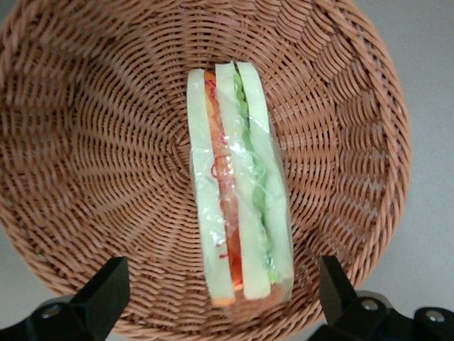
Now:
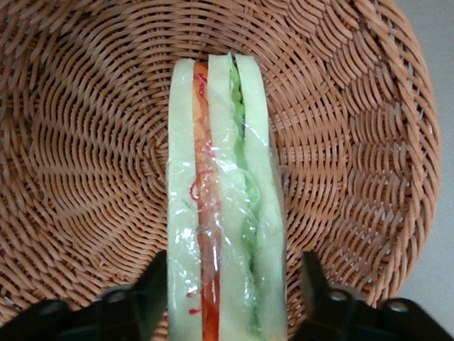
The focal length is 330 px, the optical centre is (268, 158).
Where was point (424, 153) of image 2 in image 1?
[397, 129]
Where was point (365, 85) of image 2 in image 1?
[345, 78]
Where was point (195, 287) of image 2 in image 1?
[221, 239]
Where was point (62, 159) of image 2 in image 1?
[98, 162]
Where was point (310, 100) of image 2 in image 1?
[301, 94]
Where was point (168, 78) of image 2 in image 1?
[183, 86]
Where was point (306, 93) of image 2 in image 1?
[297, 89]
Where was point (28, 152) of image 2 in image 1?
[69, 158]
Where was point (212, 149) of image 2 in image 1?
[225, 138]
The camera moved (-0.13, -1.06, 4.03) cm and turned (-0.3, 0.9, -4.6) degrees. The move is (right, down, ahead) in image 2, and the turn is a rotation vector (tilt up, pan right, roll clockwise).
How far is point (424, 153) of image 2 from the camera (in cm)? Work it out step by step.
In image 1: (397, 129)
Lens distortion: small
Without the rotation = (397, 129) rotated by (0.3, -0.9, 4.6) degrees = (393, 138)
Shift in x = 393 − 424 = -31 px
Pixels from centre = 393 − 268 = 125 px
Depth = (focal length × move right − pixels from centre × move ahead) / shift = (330 × (-0.13) − 125 × 4.03) / (-31) = (-42.9 − 503.75) / (-31) = -546.65 / (-31) = 17.6 cm
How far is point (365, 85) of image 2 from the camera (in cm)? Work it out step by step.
In image 1: (345, 78)
Lens distortion: small
Without the rotation = (345, 78) rotated by (0.3, -0.9, 4.6) degrees = (346, 83)
Shift in x = 346 − 365 = -19 px
Pixels from centre = 346 − 268 = 78 px
Depth = (focal length × move right − pixels from centre × move ahead) / shift = (330 × (-0.13) − 78 × 4.03) / (-19) = (-42.9 − 314.34) / (-19) = -357.24 / (-19) = 18.8 cm
